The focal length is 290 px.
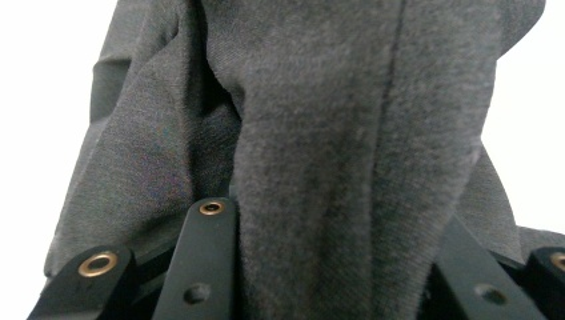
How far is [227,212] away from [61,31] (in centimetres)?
22.7

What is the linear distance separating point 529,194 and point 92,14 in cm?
34.2

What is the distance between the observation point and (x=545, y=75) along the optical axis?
225 mm

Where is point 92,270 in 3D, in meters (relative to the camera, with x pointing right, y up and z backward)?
(-0.042, -0.024, -0.064)

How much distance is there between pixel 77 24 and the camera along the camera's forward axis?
0.215m

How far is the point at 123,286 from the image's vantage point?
0.205 ft

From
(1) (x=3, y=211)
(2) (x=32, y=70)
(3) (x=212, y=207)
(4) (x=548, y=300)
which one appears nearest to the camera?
(4) (x=548, y=300)

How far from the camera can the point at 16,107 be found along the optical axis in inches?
7.69

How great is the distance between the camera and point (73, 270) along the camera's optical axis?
63mm

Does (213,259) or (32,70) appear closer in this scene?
(213,259)

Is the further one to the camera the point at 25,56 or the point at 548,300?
the point at 25,56

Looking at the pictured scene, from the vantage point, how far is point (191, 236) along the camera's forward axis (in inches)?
2.84

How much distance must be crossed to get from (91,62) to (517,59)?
325 millimetres

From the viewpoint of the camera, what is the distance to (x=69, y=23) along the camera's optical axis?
8.48 inches

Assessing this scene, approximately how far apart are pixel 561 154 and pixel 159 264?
268mm

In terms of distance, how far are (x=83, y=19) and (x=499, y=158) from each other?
321 mm

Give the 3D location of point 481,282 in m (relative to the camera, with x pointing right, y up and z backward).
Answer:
(0.040, -0.025, -0.058)

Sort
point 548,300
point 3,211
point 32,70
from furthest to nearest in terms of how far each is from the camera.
1. point 32,70
2. point 3,211
3. point 548,300

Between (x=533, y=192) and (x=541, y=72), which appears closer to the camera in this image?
(x=533, y=192)

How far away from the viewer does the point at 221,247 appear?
6.9 centimetres

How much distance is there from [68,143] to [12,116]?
1.76 inches

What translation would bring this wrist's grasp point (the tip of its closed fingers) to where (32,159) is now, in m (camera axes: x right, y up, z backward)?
(-0.171, 0.003, -0.074)

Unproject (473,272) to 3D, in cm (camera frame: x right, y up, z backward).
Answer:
(4.0, -2.4, -6.1)

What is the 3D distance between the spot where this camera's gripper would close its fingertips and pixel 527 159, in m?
0.187

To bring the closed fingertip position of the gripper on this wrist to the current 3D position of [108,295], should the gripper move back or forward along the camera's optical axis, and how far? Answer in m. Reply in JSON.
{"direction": "back", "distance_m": 0.054}

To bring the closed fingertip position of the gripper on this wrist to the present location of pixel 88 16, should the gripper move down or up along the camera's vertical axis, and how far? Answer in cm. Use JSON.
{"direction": "up", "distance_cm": 11.1}

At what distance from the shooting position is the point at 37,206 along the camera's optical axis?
0.580 feet
